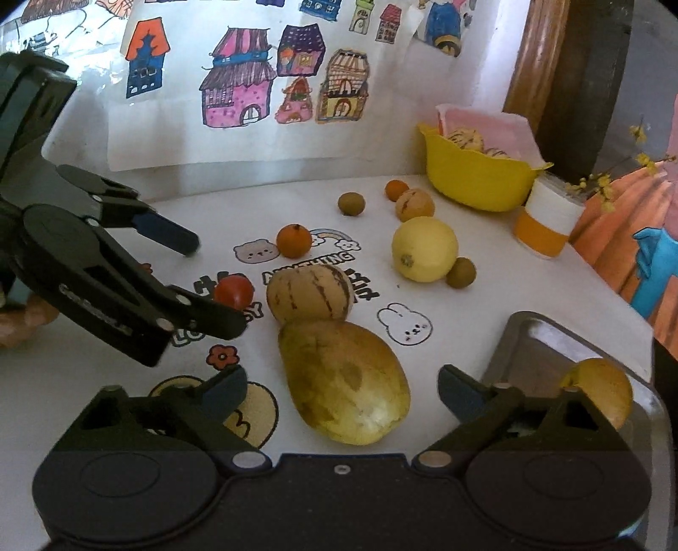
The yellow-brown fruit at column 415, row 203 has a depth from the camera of 337 millimetres.
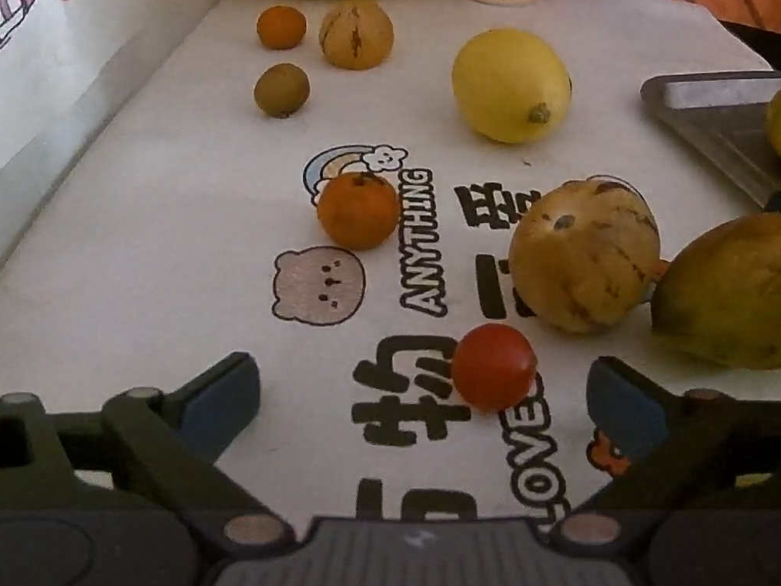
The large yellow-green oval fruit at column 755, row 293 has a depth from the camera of 145 millimetres.
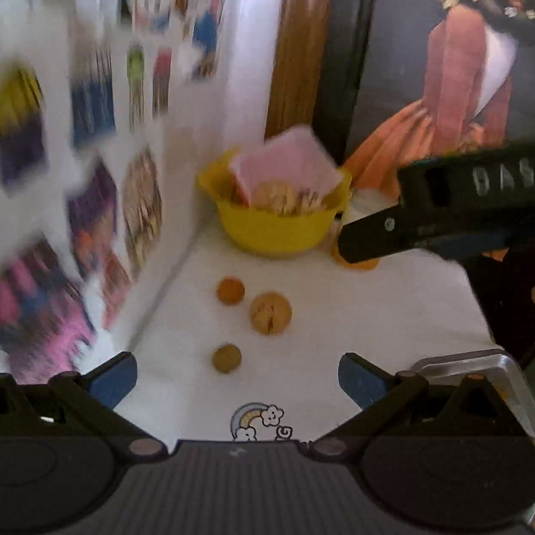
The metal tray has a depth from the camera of 310 millimetres.
